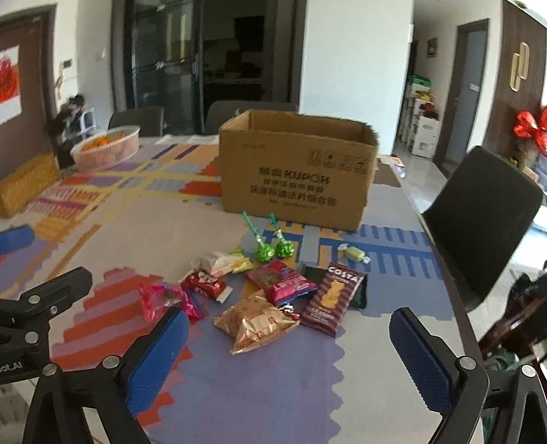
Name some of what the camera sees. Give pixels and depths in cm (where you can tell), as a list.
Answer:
- open cardboard box (297, 171): 35.5 cm
- gold crisp bag (254, 323): 21.6 cm
- pink packet (164, 301): 24.1 cm
- woven box (23, 190)
- brown Costa box (333, 299): 26.7 cm

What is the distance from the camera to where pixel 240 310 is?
0.775 ft

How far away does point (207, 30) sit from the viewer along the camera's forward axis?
2.96 meters

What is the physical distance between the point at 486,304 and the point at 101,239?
178.8cm

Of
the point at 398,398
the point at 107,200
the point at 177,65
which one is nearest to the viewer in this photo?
the point at 398,398

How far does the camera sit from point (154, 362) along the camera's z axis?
0.07 meters

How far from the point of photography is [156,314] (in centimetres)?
23.2

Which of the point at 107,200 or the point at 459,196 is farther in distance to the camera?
the point at 459,196

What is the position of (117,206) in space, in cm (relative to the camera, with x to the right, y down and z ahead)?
(-32.6, -3.7, 45.7)

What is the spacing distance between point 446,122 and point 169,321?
383.5 cm

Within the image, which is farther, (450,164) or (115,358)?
(450,164)

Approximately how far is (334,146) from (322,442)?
336 millimetres

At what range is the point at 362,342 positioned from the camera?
23.6 cm

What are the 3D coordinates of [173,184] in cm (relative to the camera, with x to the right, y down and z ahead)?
(-22.5, -8.5, 53.2)

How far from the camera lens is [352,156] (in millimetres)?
319

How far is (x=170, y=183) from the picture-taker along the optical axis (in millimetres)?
536

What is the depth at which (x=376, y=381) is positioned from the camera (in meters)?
0.20

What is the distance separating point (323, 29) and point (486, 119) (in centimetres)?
183.4
